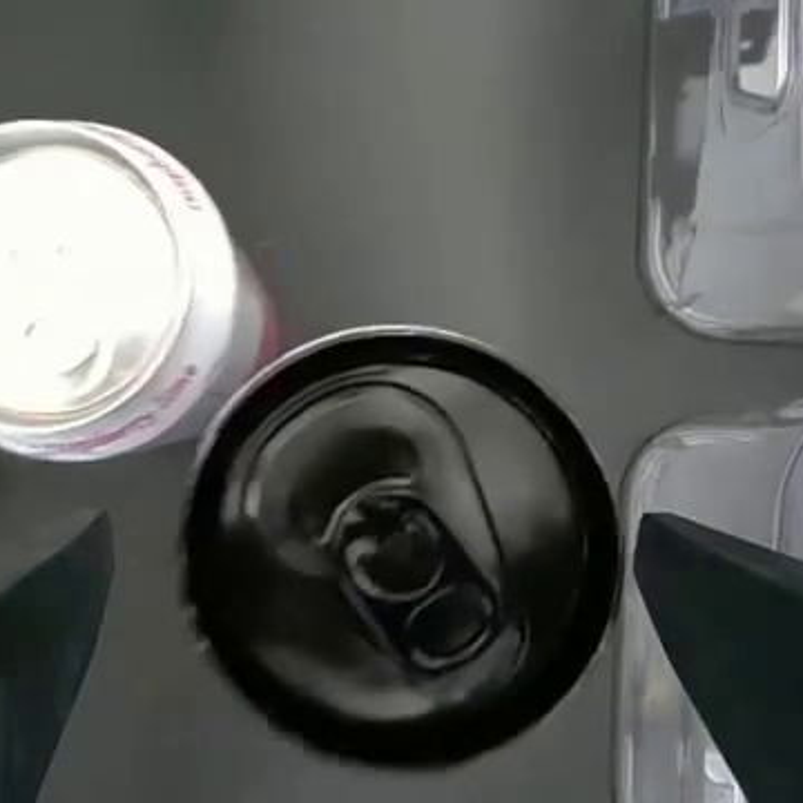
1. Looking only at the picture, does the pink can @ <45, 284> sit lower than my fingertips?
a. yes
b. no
b
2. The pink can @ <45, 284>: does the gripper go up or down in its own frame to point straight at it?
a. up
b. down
a
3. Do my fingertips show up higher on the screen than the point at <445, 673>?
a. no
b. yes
b
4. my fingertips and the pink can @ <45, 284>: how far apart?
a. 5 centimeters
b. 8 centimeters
b
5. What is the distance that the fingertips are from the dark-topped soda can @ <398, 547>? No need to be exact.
1 centimeter
